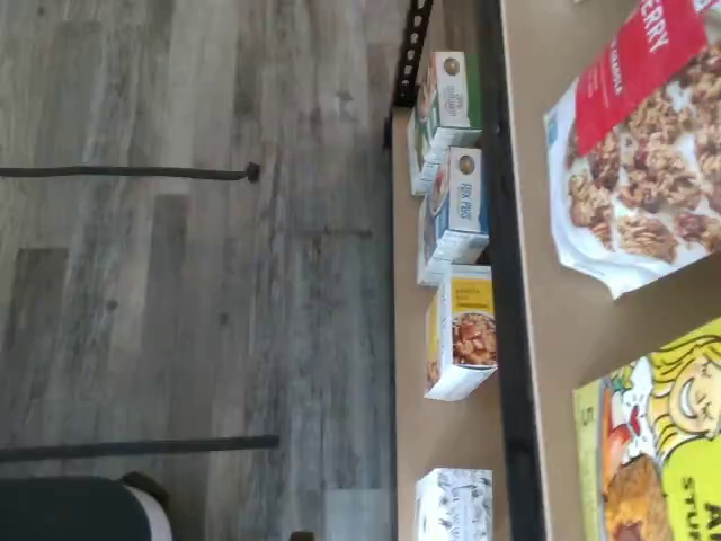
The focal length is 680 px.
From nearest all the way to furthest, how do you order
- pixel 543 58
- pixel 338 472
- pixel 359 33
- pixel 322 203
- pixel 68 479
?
1. pixel 543 58
2. pixel 68 479
3. pixel 338 472
4. pixel 322 203
5. pixel 359 33

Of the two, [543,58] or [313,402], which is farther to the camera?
[313,402]

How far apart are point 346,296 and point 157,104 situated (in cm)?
50.0

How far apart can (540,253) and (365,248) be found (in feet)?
2.570

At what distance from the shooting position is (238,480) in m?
0.994

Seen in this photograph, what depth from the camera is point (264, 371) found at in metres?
1.056

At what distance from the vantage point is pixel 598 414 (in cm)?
31.0

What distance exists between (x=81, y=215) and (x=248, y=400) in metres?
0.425

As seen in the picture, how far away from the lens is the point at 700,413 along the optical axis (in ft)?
0.770

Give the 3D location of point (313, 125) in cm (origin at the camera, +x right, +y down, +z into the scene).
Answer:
(-10.2, -28.4, 122.9)

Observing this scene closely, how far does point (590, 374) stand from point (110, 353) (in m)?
0.872

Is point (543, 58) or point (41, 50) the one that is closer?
point (543, 58)

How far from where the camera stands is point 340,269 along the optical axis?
1.129 m

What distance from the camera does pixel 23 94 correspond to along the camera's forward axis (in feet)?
3.997

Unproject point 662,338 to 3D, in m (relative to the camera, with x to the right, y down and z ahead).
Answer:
(0.153, 0.029, 0.357)

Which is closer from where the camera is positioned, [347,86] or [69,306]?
[69,306]

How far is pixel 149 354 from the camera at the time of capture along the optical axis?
1054 millimetres

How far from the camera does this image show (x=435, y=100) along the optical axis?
3.061 feet

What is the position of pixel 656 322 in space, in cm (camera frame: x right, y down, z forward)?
(15.1, 2.1, 36.0)

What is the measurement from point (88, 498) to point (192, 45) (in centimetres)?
90.4

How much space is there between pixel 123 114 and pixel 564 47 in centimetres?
97.9

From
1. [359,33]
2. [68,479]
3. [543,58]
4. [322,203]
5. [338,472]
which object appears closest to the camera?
[543,58]

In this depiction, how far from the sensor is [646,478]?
26.3cm
